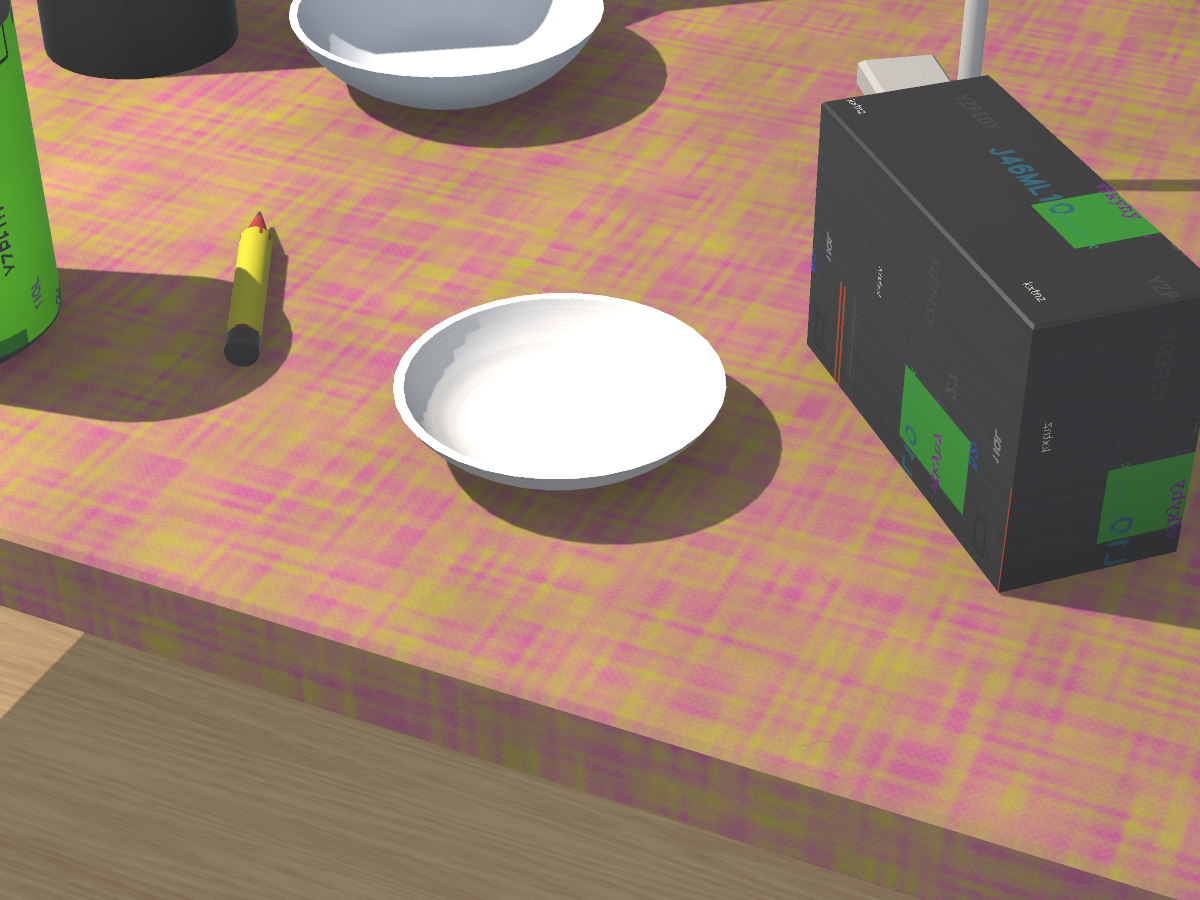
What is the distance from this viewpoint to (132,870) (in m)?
1.467

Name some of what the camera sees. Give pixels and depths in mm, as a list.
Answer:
- box (1006, 329): 551 mm
- pen (249, 295): 691 mm

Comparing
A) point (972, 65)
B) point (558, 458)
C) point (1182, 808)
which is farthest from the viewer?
point (972, 65)

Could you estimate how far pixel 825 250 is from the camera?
0.655m

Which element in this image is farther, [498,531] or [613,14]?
[613,14]

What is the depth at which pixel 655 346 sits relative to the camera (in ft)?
2.177

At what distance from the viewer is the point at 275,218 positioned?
2.468 ft

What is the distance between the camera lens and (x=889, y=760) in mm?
535

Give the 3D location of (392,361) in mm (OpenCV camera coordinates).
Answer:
(-64, -27, 680)

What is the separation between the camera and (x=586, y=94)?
2.714 feet

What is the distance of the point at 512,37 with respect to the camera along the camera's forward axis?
0.856m

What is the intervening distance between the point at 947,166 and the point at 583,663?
17.1 centimetres

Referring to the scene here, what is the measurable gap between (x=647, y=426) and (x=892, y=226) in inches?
3.71

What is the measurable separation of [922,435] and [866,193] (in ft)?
0.229

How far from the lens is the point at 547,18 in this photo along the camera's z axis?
0.852 m

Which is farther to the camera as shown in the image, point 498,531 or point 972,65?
point 972,65

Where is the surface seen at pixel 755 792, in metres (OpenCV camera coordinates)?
(0.038, 0.084, 0.540)

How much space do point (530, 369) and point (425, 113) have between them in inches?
7.24
